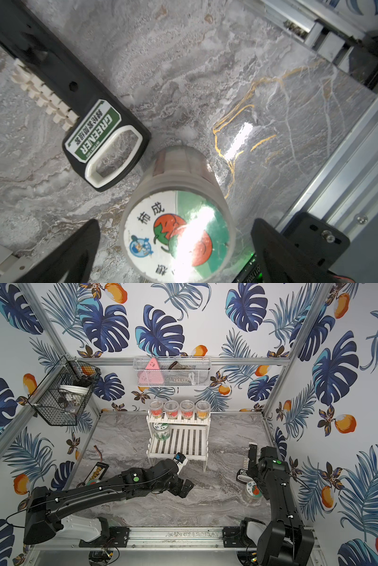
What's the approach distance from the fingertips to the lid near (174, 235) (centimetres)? approximately 1.0 centimetres
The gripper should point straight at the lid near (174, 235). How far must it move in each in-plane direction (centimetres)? left 0.3 centimetres, down 2.1 centimetres
